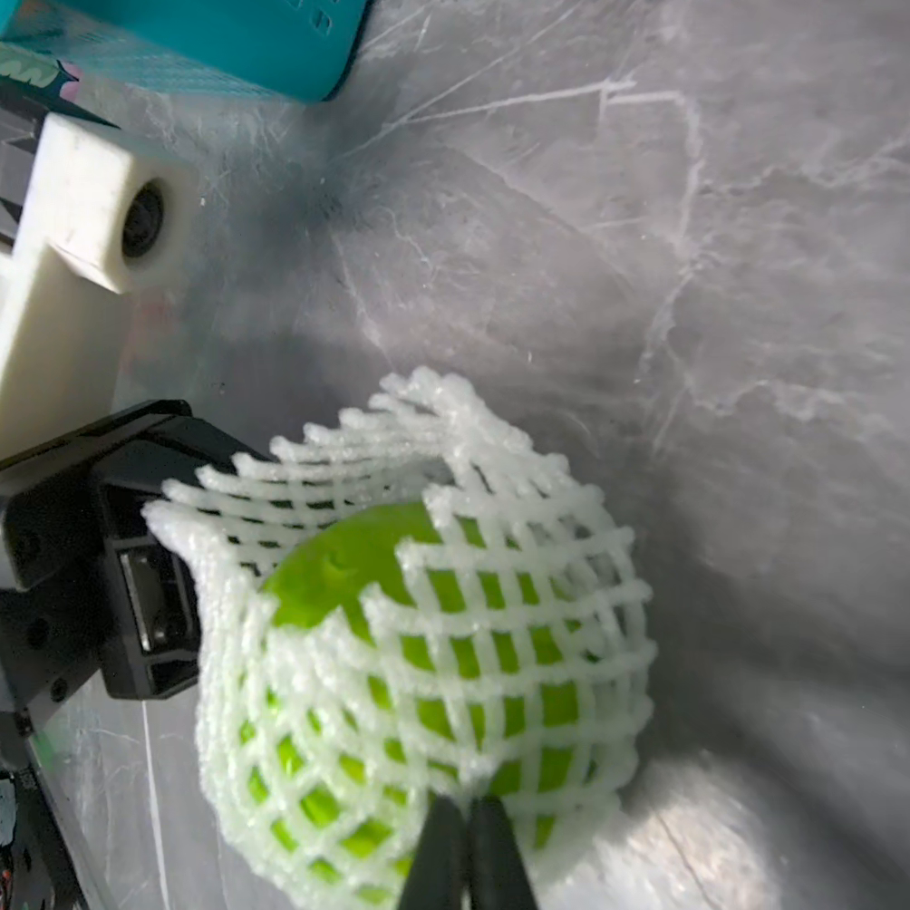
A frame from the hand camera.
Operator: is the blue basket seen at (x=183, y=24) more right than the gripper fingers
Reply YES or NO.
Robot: NO
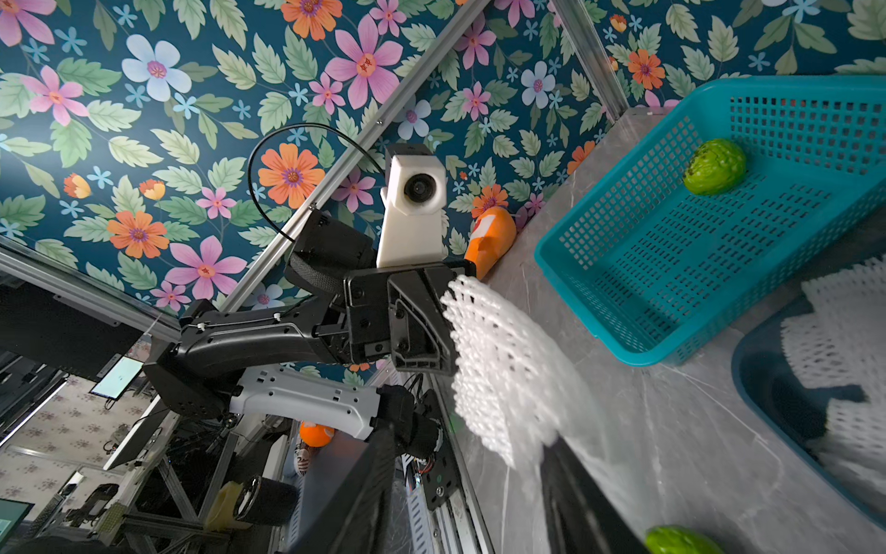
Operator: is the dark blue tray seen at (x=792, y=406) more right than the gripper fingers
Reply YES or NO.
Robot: YES
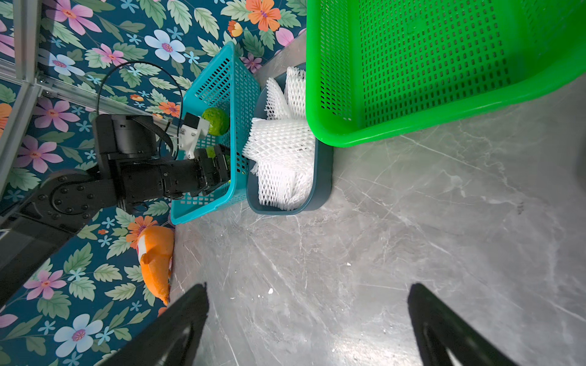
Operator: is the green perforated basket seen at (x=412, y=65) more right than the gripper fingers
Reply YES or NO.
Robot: YES
